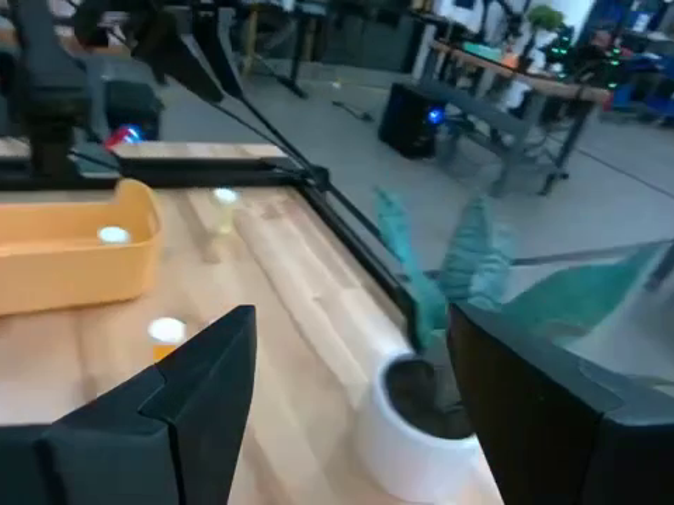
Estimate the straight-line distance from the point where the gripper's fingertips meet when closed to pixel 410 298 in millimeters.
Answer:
232

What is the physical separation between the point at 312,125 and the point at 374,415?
3671 mm

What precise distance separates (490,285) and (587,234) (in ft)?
10.392

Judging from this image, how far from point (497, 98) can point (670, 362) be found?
237.6 cm

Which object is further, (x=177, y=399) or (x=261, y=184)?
(x=261, y=184)

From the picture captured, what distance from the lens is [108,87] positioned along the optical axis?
1.960m

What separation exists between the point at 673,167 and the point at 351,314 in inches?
210.52

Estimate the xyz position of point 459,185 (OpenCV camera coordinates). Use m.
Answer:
(0.885, -0.483, 3.354)

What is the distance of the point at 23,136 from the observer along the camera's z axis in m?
0.600

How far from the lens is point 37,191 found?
59.5 cm

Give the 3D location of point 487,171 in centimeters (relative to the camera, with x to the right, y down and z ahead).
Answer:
(122.5, -65.8, 377.7)

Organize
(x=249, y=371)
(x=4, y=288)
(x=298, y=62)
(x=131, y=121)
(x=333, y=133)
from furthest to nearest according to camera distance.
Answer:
(x=298, y=62) → (x=333, y=133) → (x=131, y=121) → (x=4, y=288) → (x=249, y=371)

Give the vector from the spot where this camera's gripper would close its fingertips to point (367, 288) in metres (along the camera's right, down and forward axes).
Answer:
(0.031, 0.027, 0.474)

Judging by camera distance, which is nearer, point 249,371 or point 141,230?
point 249,371

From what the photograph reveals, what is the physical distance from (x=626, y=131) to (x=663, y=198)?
5.339ft

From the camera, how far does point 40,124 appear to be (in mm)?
559

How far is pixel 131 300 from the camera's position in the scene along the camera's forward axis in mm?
467

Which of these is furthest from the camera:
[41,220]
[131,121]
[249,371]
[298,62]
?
[298,62]

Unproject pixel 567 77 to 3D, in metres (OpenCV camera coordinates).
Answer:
(1.666, -1.263, 3.349)

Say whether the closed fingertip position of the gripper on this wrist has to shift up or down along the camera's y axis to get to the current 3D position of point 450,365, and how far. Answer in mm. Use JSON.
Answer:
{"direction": "down", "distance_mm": 54}

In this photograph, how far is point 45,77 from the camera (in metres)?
0.527

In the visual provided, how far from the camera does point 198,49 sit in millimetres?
370

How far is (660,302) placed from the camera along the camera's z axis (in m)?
2.673

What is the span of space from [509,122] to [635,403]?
12.194 ft

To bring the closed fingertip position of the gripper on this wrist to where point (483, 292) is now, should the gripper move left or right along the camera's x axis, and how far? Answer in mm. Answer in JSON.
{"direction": "right", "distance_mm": 96}

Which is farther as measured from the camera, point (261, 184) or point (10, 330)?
point (261, 184)

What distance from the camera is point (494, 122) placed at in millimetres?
3503
